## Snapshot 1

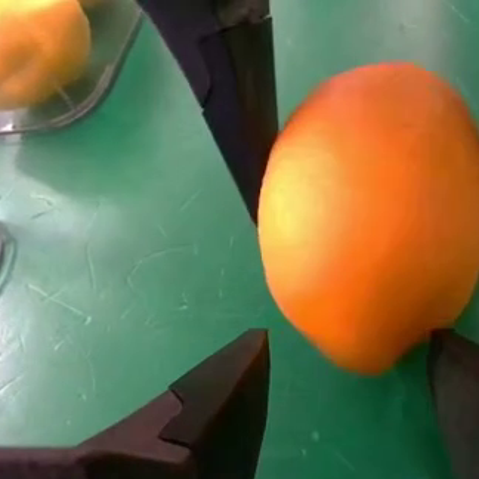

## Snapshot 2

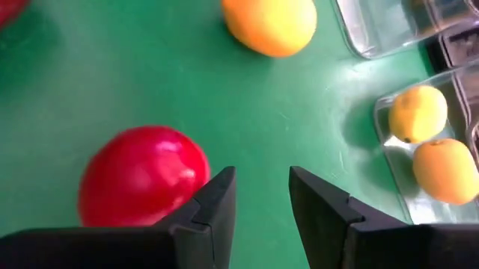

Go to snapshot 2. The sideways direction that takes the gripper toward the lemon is right.
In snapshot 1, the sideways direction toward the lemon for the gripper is left.
